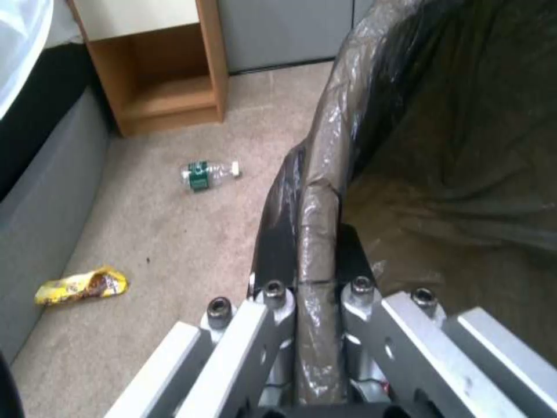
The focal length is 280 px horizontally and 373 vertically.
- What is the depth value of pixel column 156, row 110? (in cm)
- About 105.9 cm
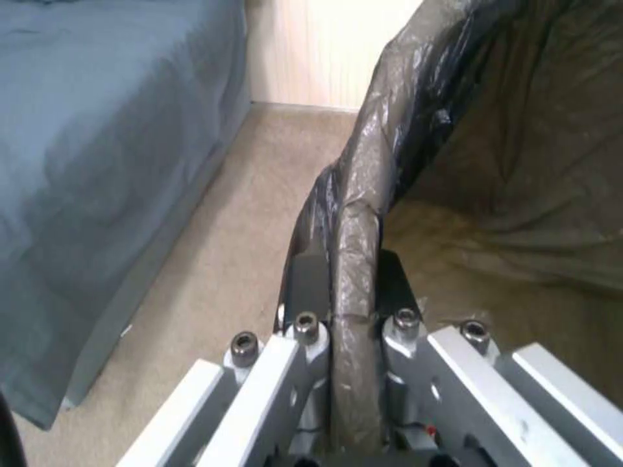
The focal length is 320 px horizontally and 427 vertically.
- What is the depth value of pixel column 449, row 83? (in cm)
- About 14.2 cm
